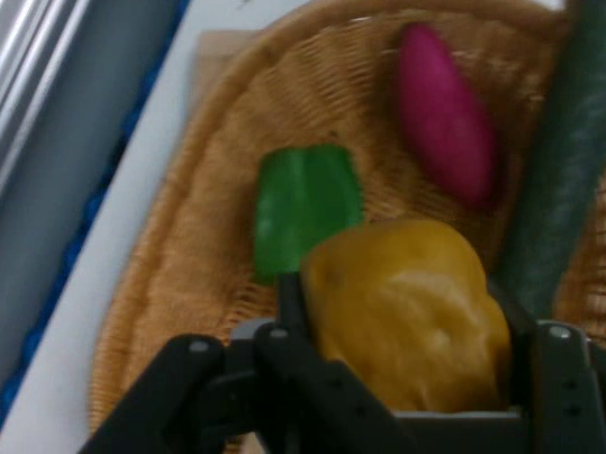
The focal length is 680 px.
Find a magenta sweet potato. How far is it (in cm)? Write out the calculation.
Pixel: (444, 118)
Edges: (398, 50), (490, 195)
Span in pixels = sqrt((490 - 398)**2 + (195 - 50)**2) = 172 px
Actual span ~ 9.9 cm
Distance = focal length * actual span / span in pixels = 680 * 9.9 / 172 = 39.1 cm
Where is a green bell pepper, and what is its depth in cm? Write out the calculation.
Pixel: (303, 207)
Edges: (254, 214), (361, 214)
Span in pixels = 361 - 254 = 107 px
Actual span ~ 5.6 cm
Distance = focal length * actual span / span in pixels = 680 * 5.6 / 107 = 35.6 cm
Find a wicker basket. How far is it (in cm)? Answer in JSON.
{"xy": [193, 253], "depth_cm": 40.1}
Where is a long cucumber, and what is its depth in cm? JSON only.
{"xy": [564, 152], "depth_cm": 32.1}
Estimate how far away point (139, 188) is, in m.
0.471
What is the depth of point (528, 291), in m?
0.332
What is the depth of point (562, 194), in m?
0.324
